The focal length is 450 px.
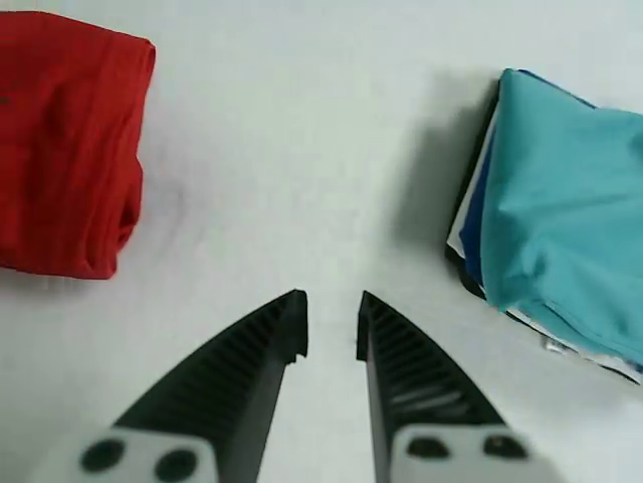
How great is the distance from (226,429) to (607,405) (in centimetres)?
27.1

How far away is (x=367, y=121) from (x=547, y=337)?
173 mm

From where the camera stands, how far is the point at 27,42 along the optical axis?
9.36 inches

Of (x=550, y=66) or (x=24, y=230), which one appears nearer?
(x=24, y=230)

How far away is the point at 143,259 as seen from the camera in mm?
253

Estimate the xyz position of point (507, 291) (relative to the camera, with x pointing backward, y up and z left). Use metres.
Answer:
(-0.195, -0.021, -0.076)

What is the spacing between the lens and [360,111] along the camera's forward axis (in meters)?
0.293

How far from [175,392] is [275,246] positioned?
6.87 inches

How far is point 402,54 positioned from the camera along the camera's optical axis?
0.307 m

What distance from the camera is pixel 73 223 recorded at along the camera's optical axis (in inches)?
8.49

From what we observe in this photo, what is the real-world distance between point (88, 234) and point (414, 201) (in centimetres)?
18.2

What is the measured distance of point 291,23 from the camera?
300 mm

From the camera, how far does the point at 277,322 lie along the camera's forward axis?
121 millimetres

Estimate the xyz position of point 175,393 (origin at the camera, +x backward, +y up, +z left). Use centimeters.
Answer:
(-9.2, -3.1, 3.2)

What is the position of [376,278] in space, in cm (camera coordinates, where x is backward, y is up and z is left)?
(-26.9, -2.2, -2.6)

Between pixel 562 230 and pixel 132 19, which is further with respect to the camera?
pixel 132 19

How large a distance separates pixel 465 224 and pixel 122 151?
7.26 inches

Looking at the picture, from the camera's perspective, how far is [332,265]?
0.875 feet

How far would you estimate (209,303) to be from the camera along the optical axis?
0.252m

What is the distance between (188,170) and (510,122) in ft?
0.596

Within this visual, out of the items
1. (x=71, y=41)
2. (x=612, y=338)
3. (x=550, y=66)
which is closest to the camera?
(x=612, y=338)

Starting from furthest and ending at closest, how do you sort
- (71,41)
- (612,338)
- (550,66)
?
1. (550,66)
2. (71,41)
3. (612,338)
